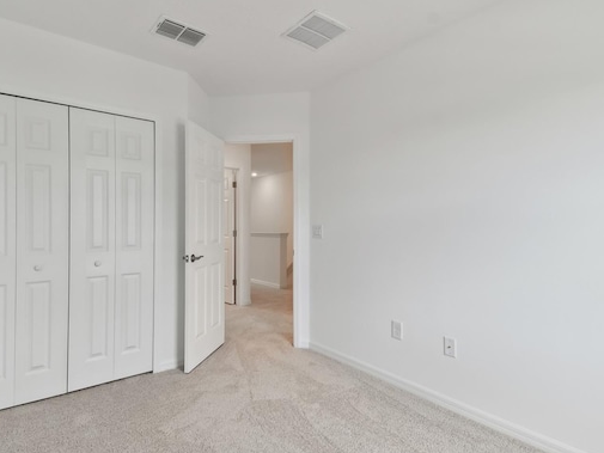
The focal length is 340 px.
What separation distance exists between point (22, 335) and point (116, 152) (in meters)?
1.33

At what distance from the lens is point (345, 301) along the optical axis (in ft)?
9.42

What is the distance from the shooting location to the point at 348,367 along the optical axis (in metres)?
2.77

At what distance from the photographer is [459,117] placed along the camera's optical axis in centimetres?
217

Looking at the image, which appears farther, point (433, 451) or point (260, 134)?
point (260, 134)

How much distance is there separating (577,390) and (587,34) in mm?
1676

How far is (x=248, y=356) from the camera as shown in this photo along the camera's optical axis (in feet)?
9.42

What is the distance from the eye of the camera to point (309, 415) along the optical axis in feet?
6.53

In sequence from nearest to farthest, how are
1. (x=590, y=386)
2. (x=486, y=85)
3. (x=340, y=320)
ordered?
(x=590, y=386), (x=486, y=85), (x=340, y=320)

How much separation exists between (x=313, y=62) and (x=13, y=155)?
213cm

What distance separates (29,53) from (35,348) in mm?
1862

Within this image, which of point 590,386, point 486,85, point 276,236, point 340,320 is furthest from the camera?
point 276,236

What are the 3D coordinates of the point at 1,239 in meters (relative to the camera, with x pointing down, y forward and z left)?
(0.08, 1.91, 1.81)

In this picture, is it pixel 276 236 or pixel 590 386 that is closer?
pixel 590 386

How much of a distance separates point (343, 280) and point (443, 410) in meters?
1.12

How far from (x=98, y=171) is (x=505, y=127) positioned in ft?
8.33

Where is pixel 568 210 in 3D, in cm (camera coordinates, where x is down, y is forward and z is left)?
(-7, 176, -127)

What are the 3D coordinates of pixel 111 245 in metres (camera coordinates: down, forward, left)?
(0.14, 2.33, 1.36)

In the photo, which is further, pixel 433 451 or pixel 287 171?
pixel 287 171

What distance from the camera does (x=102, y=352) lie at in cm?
228

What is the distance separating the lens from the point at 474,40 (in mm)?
2111

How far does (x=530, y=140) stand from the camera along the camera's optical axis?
1879mm

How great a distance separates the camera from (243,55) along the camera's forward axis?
2.49 metres
